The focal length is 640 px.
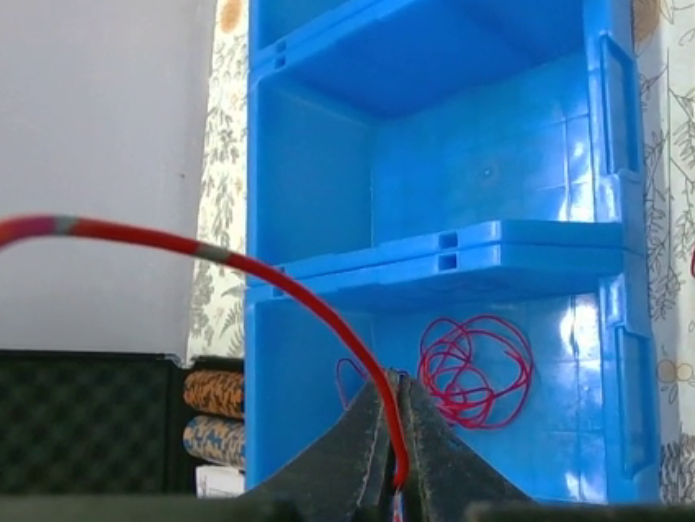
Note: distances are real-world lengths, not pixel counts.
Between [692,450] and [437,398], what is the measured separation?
172mm

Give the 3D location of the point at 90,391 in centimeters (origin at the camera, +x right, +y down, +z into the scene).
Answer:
(-23.3, 12.0, 59.7)

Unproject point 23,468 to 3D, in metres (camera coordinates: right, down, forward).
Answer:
(-0.279, 0.180, 0.564)

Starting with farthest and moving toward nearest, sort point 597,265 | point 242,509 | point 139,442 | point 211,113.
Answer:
point 211,113 → point 139,442 → point 597,265 → point 242,509

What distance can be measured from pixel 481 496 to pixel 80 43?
68.7 cm

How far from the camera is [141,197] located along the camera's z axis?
691 millimetres

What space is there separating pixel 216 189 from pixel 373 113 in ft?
0.812

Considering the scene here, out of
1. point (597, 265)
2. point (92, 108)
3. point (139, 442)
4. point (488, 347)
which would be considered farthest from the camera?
point (92, 108)

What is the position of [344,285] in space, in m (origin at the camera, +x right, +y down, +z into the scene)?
(-0.001, 0.014, 0.369)

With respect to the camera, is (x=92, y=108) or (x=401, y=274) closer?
(x=401, y=274)

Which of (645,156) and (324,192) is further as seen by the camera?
(324,192)

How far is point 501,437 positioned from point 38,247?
1.513 ft

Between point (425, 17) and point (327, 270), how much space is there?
155 millimetres

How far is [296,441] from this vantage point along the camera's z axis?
1.417ft

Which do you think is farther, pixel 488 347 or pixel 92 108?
pixel 92 108

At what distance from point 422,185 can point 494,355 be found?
0.466 feet

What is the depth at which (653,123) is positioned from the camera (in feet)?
1.187

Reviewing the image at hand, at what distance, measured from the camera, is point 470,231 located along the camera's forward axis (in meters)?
0.310

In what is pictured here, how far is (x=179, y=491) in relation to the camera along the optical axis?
61.2 cm

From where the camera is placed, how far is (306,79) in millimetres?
451

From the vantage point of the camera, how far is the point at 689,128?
1.136 ft

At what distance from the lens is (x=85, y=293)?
2.125 feet

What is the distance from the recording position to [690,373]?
1.076ft
